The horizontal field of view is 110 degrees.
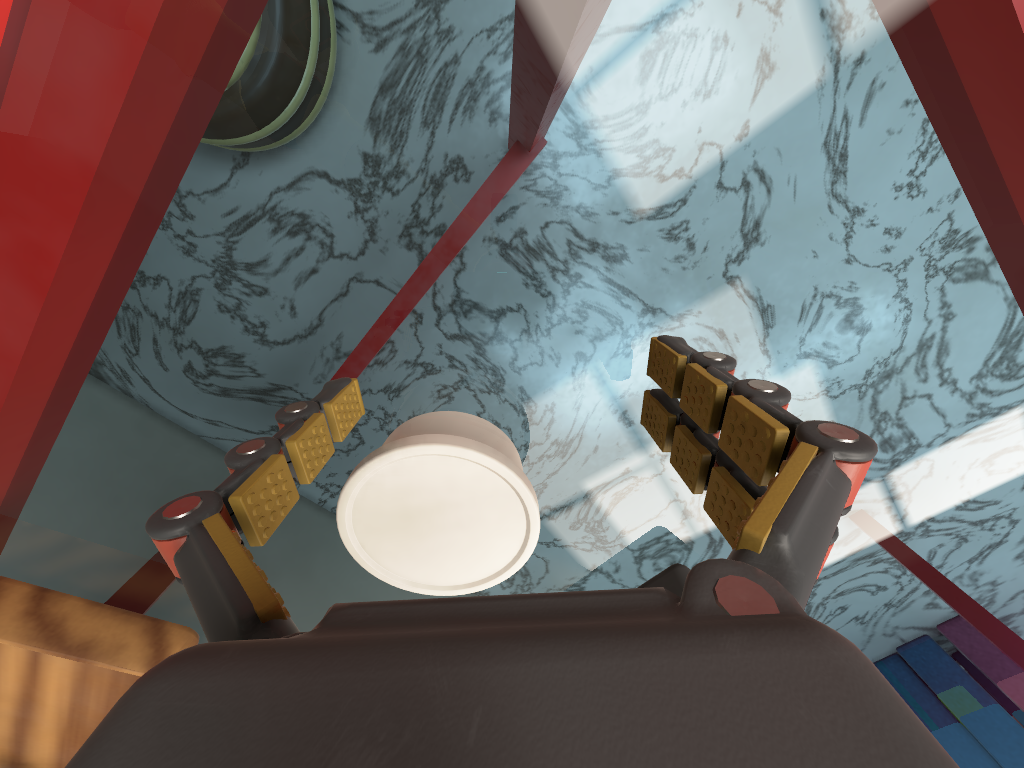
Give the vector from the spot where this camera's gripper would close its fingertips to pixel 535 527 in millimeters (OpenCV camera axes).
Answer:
(16, 69, 10)

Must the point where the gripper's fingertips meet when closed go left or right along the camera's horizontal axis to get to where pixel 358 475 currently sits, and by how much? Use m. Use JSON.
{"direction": "left", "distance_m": 0.066}

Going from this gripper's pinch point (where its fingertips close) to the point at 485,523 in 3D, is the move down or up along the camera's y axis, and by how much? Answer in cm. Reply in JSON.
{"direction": "down", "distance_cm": 6.8}

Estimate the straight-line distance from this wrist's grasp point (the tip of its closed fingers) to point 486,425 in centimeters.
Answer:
3.6

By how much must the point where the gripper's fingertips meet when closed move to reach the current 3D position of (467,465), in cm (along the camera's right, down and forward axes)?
(-1.6, 3.5, -0.4)

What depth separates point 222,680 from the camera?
0.04 metres

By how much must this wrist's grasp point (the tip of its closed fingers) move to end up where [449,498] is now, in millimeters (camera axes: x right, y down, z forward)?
(-26, 53, 4)

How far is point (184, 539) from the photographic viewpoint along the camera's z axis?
0.281 ft

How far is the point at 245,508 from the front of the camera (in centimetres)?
9.5

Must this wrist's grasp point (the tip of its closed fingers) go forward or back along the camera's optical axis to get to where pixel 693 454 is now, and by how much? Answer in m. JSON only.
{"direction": "back", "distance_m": 0.041}

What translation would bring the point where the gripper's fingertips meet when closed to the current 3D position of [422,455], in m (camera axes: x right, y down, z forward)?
(-0.036, 0.030, -0.008)

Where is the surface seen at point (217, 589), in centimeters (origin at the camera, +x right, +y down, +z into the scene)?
(-5.9, 4.1, 7.2)

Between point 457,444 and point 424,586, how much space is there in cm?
9.4

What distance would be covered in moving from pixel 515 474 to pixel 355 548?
93 mm

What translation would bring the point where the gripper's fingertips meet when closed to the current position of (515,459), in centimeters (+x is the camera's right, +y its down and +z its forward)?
(0.6, 3.8, 2.4)

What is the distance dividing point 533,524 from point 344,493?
9.1 centimetres

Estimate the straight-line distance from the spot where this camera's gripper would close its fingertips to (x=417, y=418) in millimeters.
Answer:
58

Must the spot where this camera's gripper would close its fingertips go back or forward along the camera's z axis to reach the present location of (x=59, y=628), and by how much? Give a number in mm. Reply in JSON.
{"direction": "forward", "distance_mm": 70}

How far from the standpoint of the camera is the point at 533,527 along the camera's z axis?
0.18 meters

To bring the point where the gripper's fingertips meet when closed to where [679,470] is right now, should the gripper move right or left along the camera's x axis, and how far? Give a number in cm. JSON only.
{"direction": "right", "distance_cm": 6.8}
